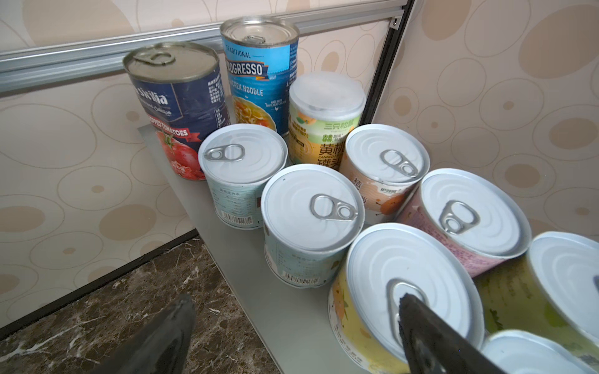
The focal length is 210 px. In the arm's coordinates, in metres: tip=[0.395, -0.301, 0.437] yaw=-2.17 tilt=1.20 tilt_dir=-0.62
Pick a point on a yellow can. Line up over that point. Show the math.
Yellow can: pixel (539, 292)
Where the gripper would land: (289, 339)
Offset right in the image ≈ 0.146 m
Offset up in the image ≈ 0.013 m
Image right, in the arm's axes = (cos(yaw), sin(yaw)) = (cos(-2.17), sin(-2.17)) = (-0.564, -0.826)
Image up, in the arm's axes = (-sin(yaw), cos(yaw)) = (0.826, -0.564)
Move = offset right · image right + offset up · image up = 0.146 · (-0.564, -0.826) + 0.013 · (0.826, -0.564) = (-0.072, -0.128) m
Goal = tip + move = (0.395, -0.301) + (-0.072, -0.128) = (0.323, -0.429) m
Length of the move = √((-0.072)² + (-0.128)²) = 0.147 m
Lined up before the move (within 0.02 m)? 0.147 ≥ 0.02, so no
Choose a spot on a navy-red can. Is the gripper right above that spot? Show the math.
Navy-red can: pixel (173, 72)
Where the gripper would land: (289, 339)
Offset right in the image ≈ -0.100 m
Offset up in the image ≈ 0.153 m
Image right, in the arm's axes = (cos(yaw), sin(yaw)) = (cos(-2.17), sin(-2.17)) = (-0.564, -0.826)
Image up, in the arm's axes = (-sin(yaw), cos(yaw)) = (0.826, -0.564)
Move = offset right · image right + offset up · image up = -0.100 · (-0.564, -0.826) + 0.153 · (0.826, -0.564) = (0.183, -0.004) m
Goal = tip + move = (0.395, -0.301) + (0.183, -0.004) = (0.578, -0.305) m
Length of the move = √(0.183² + (-0.004)²) = 0.183 m
Lined up (within 0.02 m)? 0.183 ≥ 0.02, so no
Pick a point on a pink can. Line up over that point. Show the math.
Pink can: pixel (458, 208)
Where the gripper would land: (289, 339)
Offset right in the image ≈ 0.124 m
Offset up in the image ≈ 0.068 m
Image right, in the arm's axes = (cos(yaw), sin(yaw)) = (cos(-2.17), sin(-2.17)) = (-0.564, -0.826)
Image up, in the arm's axes = (-sin(yaw), cos(yaw)) = (0.826, -0.564)
Move = offset right · image right + offset up · image up = 0.124 · (-0.564, -0.826) + 0.068 · (0.826, -0.564) = (-0.014, -0.141) m
Goal = tip + move = (0.395, -0.301) + (-0.014, -0.141) = (0.381, -0.442) m
Length of the move = √((-0.014)² + (-0.141)²) = 0.142 m
Lined up before the move (within 0.02 m)? 0.142 ≥ 0.02, so no
